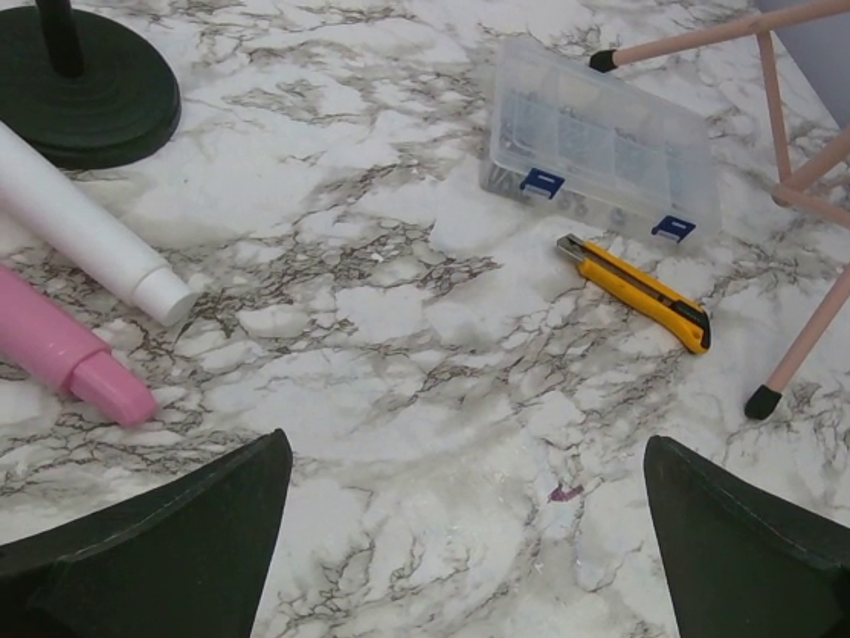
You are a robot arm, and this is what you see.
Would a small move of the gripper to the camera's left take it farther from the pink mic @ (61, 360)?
No
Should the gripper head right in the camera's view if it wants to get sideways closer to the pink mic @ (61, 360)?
No
